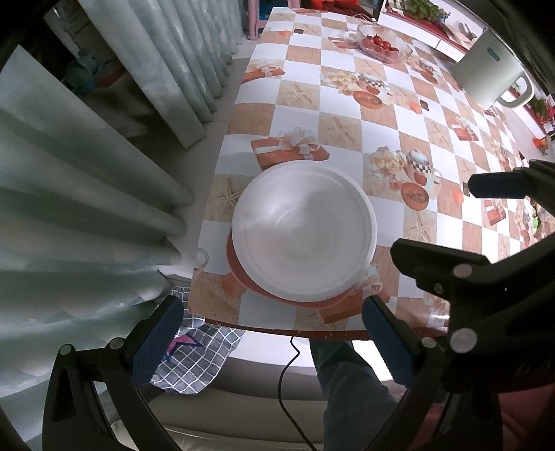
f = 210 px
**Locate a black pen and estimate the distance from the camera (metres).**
The camera can't see the black pen from here.

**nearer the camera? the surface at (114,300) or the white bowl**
The white bowl.

